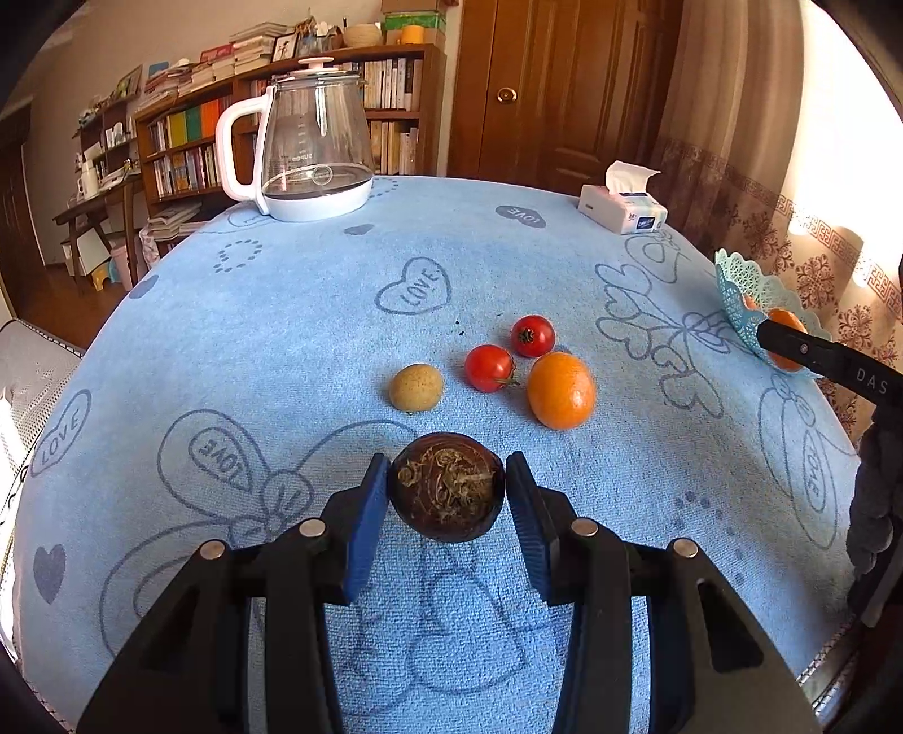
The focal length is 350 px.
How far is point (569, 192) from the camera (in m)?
1.236
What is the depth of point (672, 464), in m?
0.173
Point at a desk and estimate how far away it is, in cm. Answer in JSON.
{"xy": [281, 317], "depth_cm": 23.2}
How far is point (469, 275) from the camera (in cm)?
29.2
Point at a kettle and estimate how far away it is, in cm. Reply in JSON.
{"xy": [315, 147], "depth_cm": 32.4}
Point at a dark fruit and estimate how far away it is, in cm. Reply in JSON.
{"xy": [445, 492], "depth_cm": 10.6}
